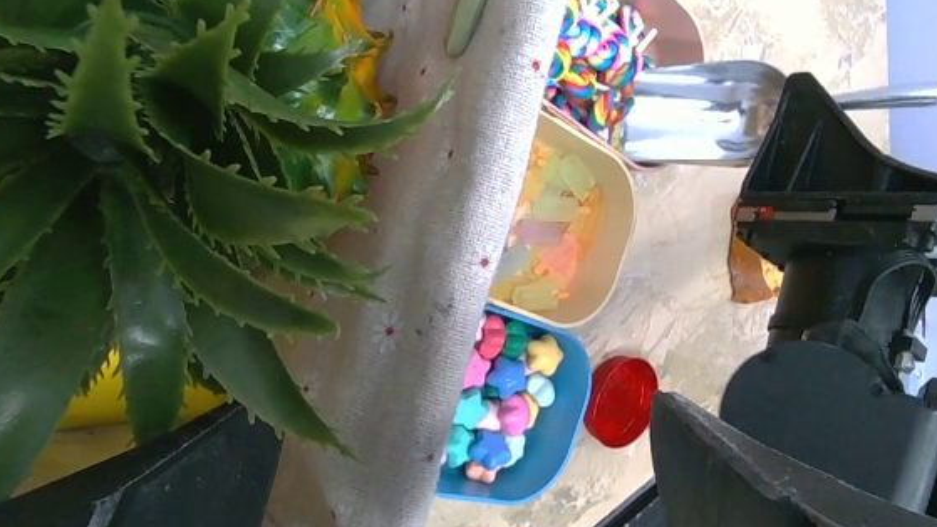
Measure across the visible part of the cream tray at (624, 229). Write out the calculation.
Real size ≈ 10.4 cm
Edge pixels: (545, 317), (597, 138)
Apparent size = √((597 − 545)² + (317 − 138)²) = 186 px
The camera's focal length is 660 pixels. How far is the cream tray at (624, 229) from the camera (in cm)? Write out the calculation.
Depth = focal length × real size ÷ apparent size = 660 × 10.4 ÷ 186 = 36.9 cm
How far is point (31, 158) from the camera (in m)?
0.10
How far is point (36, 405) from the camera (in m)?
0.09
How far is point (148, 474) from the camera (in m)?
0.09
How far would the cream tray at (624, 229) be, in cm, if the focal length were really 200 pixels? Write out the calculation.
Depth = focal length × real size ÷ apparent size = 200 × 10.4 ÷ 186 = 11.2 cm
